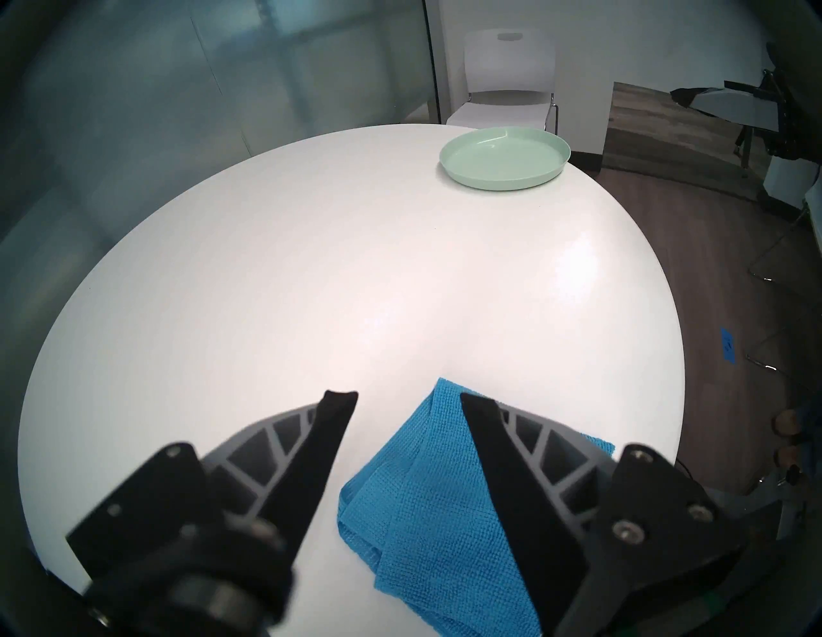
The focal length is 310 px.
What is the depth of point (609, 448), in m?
0.17
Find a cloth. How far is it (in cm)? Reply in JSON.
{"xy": [418, 516], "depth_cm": 16.5}
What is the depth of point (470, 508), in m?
0.16
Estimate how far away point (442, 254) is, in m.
0.34
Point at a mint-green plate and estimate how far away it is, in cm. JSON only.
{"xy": [509, 158], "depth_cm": 44.9}
